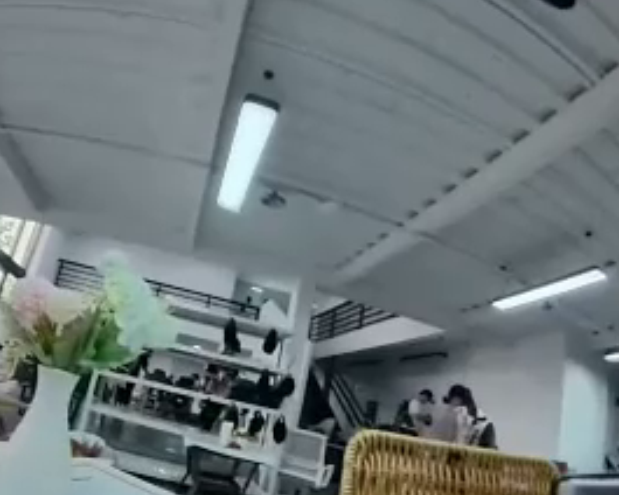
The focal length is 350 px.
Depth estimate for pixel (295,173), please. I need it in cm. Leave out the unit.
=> 310.4
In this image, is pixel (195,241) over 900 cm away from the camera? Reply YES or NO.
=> NO
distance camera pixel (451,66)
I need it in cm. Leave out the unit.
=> 206.8
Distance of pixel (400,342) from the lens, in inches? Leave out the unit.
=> 207.1
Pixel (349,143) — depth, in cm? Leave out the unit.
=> 273.9
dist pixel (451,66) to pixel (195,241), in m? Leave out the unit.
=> 3.189
